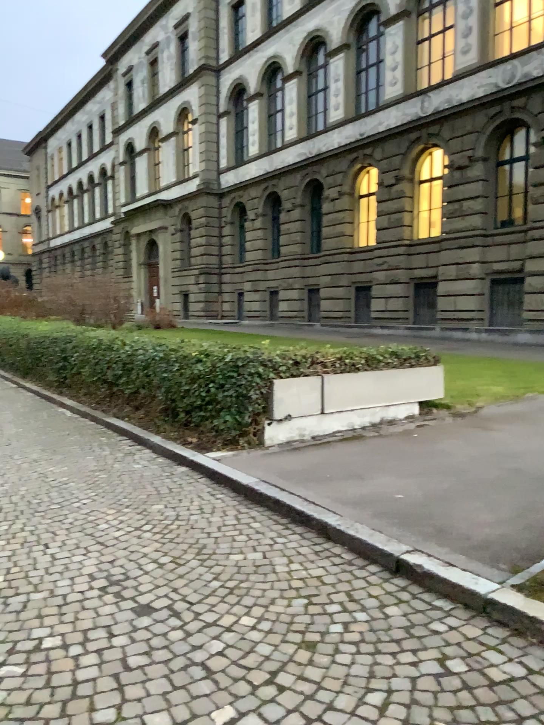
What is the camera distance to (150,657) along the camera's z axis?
263 cm

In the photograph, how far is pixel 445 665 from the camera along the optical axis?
256cm

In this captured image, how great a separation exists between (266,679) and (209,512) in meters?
2.12

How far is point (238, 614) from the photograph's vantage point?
9.82 feet

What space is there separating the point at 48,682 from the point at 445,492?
3.02 metres

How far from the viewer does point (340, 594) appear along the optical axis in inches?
126

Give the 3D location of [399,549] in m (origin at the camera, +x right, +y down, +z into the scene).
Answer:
(0.76, 1.15, 3.55)

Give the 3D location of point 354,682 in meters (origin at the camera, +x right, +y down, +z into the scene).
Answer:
(0.34, 1.34, 2.45)

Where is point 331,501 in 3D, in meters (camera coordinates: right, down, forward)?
(0.44, 1.07, 4.37)

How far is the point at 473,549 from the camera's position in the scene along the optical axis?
350cm

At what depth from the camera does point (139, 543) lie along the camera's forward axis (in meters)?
3.90

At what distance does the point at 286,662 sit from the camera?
2.59 meters

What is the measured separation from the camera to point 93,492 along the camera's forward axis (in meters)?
4.93

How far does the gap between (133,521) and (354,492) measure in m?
1.65

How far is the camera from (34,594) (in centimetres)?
321
